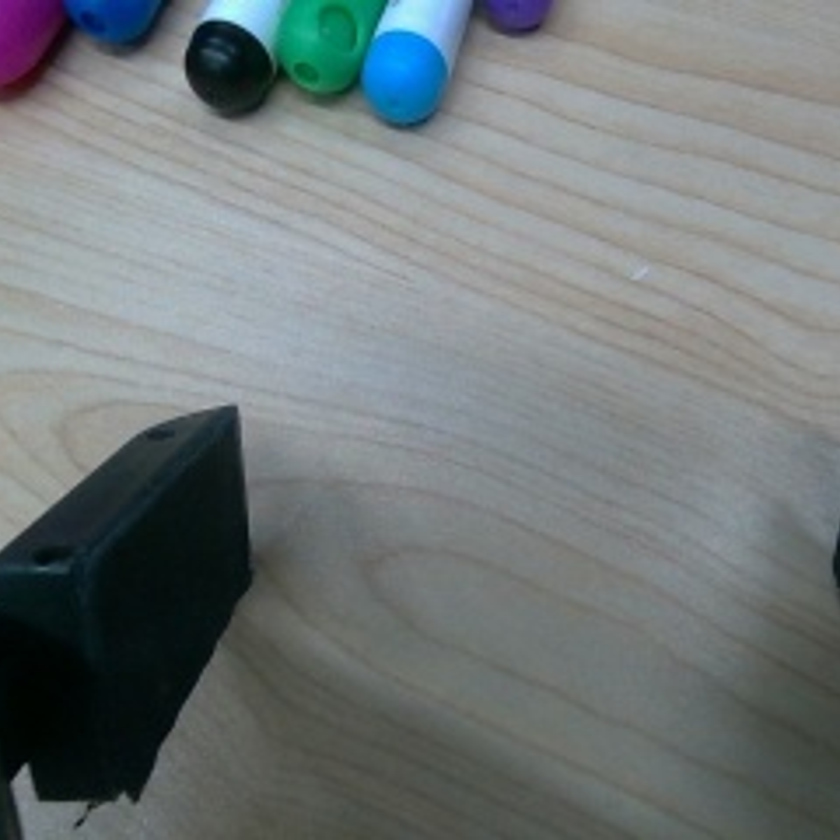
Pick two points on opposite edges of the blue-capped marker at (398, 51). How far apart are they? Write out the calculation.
Actual size ≈ 1.4 cm
Endpoints: (371, 42), (448, 68)
Apparent size = sqrt((448 - 371)^2 + (68 - 42)^2) = 81 px
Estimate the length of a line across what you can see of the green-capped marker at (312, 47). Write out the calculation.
Actual size ≈ 1.5 cm
Endpoints: (278, 47), (365, 47)
Apparent size = 365 - 278 = 87 px
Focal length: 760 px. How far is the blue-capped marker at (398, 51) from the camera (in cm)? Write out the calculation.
Depth = focal length * actual size / apparent size = 760 * 1.4 / 81 = 13.1 cm
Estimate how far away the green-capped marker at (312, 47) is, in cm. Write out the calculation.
Depth = focal length * actual size / apparent size = 760 * 1.5 / 87 = 13.1 cm
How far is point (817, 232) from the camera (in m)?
0.13
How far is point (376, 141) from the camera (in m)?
0.14
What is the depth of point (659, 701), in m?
0.10
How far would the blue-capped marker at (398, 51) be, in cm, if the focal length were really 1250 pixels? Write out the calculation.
Depth = focal length * actual size / apparent size = 1250 * 1.4 / 81 = 21.6 cm
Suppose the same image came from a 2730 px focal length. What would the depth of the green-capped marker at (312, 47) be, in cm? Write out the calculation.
Depth = focal length * actual size / apparent size = 2730 * 1.5 / 87 = 47.1 cm
